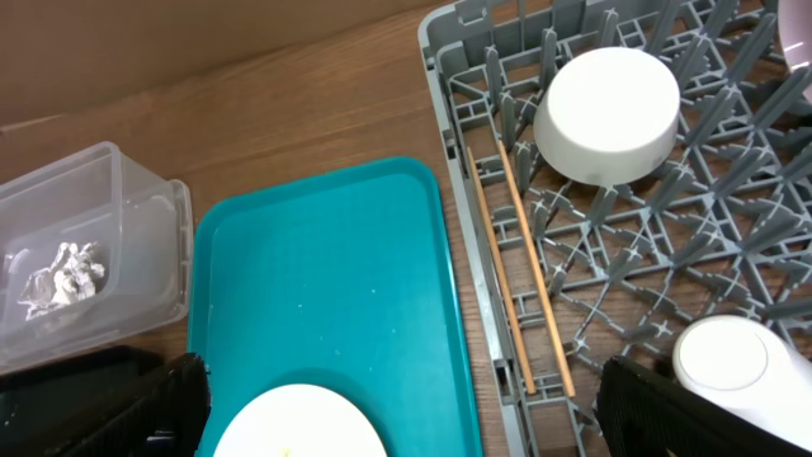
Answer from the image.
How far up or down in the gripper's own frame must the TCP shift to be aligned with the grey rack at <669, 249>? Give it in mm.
Down 93 millimeters
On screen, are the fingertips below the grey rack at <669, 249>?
Yes
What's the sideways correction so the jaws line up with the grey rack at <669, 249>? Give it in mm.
Right 228 millimeters
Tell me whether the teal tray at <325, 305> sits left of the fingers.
Yes
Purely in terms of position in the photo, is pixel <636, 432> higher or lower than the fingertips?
Lower
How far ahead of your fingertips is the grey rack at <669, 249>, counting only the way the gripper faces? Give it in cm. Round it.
About 24 centimeters
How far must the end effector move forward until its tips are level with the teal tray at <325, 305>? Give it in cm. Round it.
About 29 centimeters
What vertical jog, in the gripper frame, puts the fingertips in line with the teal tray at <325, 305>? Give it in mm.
Down 187 millimeters
